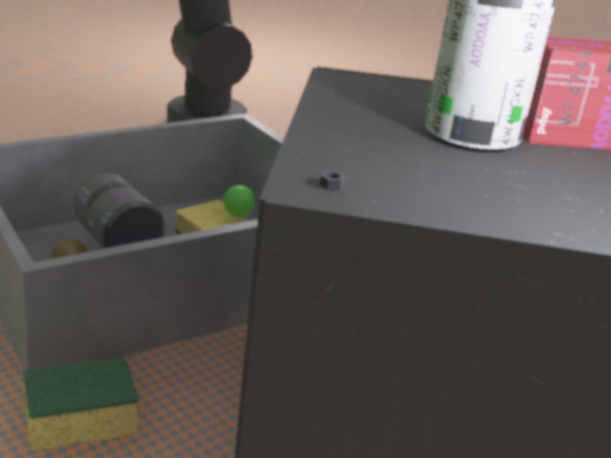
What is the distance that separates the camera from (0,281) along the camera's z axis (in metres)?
0.755

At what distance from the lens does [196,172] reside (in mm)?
1068

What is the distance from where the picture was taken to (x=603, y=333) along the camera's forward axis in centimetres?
44.9

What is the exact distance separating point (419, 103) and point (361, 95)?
0.046 m

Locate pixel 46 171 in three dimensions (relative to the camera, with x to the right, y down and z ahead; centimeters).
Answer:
(-32.3, -7.2, 93.8)

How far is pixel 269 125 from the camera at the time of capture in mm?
1399

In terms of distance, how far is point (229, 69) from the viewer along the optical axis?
4.194 feet

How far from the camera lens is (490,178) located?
0.506 m

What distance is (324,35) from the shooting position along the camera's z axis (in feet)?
6.749

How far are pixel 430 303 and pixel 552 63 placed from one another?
20.3cm

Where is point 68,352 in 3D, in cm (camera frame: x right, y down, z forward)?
(-22.6, 11.8, 72.6)

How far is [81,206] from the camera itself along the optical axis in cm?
88.4

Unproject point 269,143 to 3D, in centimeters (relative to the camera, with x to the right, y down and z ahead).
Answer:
(-4.8, -11.3, 102.6)

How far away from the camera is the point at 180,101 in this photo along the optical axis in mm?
1364
